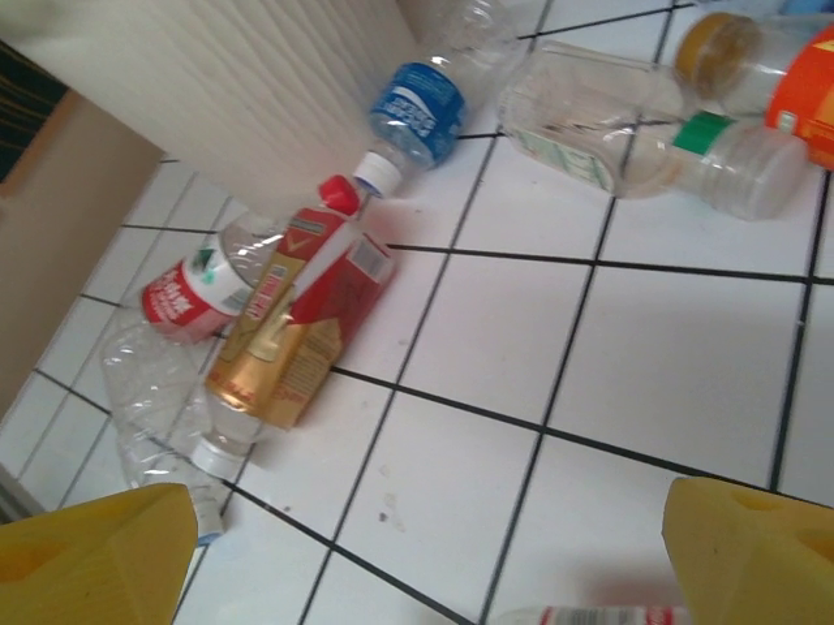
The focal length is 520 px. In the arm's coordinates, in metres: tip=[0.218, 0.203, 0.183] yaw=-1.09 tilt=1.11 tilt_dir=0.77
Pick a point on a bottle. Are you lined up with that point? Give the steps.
Bottle: pixel (418, 117)
Where the gripper would land if lowered vertically: (626, 582)
Error right in the picture ≈ -0.063 m
Error up in the picture ≈ 0.283 m
Picture right, in the arm's axes = (cos(yaw), sin(yaw)) = (cos(-1.09), sin(-1.09)) = (0.462, -0.887)
Picture up, in the arm's axes = (-sin(yaw), cos(yaw)) = (0.887, 0.462)
Move = error right × picture right + error up × picture up = -0.063 × (0.462, -0.887) + 0.283 × (0.887, 0.462) = (0.222, 0.187) m
New position = tip + move = (0.218, 0.203) + (0.222, 0.187) = (0.440, 0.390) m
Length of the move = √(0.222² + 0.187²) = 0.290 m
Lined up (within 0.02 m)? 0.290 ≥ 0.02, so no
